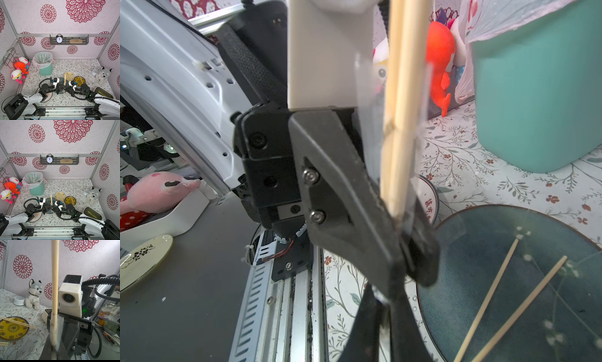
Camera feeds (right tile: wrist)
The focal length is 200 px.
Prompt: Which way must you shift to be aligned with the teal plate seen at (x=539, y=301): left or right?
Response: Right.

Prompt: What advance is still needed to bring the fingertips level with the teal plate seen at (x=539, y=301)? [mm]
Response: 82 millimeters.

